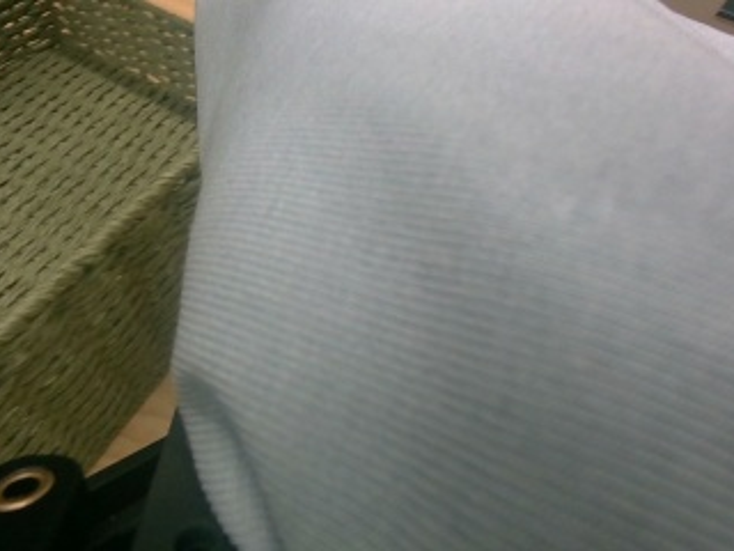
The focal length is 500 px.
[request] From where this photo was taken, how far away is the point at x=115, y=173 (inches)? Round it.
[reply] 13 in.
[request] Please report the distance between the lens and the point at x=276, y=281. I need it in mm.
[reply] 62 mm.
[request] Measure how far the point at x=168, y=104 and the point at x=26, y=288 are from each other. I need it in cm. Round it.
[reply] 17 cm.
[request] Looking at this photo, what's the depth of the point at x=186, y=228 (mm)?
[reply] 205 mm.
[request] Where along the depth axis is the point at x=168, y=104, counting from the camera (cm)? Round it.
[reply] 36 cm.
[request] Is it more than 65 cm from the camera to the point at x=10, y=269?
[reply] No.
